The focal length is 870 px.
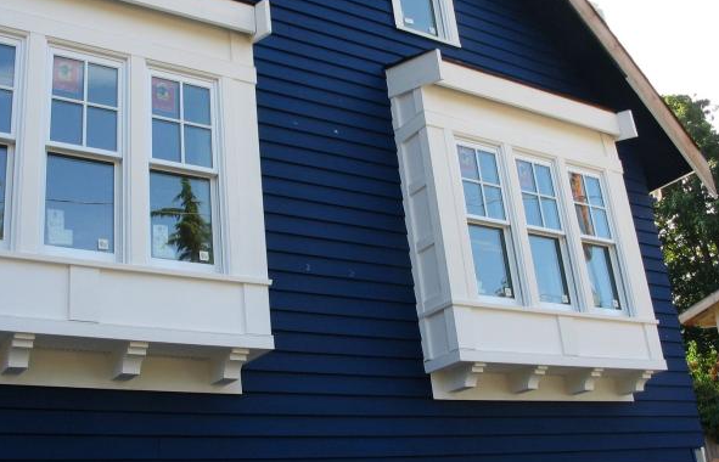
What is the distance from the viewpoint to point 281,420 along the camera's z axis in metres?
6.70

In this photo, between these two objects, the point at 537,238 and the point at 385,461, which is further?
the point at 537,238

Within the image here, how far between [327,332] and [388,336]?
0.63 m

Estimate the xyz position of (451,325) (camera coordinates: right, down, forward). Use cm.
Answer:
(79, 81, 750)

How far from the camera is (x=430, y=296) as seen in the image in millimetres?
7840

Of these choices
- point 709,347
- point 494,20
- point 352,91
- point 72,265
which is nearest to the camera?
point 72,265

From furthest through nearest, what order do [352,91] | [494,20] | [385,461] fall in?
[494,20], [352,91], [385,461]

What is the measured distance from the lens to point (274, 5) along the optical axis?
8311 millimetres

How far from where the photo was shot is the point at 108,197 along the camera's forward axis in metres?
6.36

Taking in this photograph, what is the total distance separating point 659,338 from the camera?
378 inches

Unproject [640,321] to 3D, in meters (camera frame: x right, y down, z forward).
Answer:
(2.84, 0.92, 8.91)

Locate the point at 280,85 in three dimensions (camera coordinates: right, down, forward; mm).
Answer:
(-721, -1325, 7950)

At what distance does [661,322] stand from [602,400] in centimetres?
155

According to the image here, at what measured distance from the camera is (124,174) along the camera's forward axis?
6.41m

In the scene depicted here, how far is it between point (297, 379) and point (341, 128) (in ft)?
8.26

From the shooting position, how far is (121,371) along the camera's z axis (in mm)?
5900

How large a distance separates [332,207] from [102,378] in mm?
2658

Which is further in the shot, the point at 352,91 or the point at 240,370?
the point at 352,91

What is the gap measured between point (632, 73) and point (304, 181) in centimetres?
479

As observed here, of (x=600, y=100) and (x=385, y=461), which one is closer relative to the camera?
(x=385, y=461)

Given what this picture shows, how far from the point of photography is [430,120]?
8.30 meters

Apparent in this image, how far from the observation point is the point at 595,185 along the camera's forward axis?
31.3 feet

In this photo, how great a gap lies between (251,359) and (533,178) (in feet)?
12.8
